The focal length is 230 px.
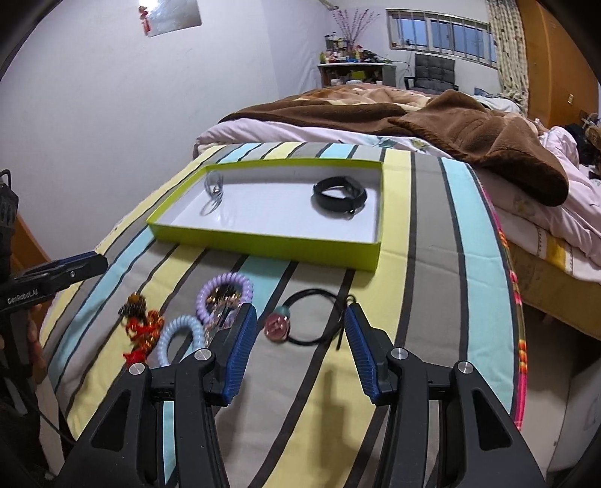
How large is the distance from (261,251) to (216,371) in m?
0.148

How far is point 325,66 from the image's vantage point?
72.51 inches

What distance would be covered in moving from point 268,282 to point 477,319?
178mm

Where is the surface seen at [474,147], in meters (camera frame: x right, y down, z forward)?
(0.417, -0.249, 0.386)

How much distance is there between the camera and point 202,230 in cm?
21.6

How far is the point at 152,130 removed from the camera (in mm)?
997

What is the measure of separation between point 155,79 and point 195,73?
27.5 centimetres

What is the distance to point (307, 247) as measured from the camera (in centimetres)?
19.0

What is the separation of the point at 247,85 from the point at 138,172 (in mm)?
1007

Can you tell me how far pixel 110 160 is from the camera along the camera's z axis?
86.4cm

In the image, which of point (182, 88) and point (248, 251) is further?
point (182, 88)

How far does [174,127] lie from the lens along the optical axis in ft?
3.615

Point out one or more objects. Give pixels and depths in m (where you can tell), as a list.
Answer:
- lilac coil hair tie (225,291)
- striped bedspread (432,232): 0.208 m
- shallow lime-green cardboard tray (271,241): 0.197 m
- pale blue coil tie (180,335)
- black strap band (339,195)
- pink charm (277,327): 0.158 m

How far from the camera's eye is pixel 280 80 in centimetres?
157.3

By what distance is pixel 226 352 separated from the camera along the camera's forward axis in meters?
0.080

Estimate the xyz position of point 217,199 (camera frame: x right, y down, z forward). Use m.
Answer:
(-0.116, -0.075, 0.310)

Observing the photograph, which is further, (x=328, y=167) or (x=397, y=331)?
(x=328, y=167)

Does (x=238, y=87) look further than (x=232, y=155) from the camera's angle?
Yes
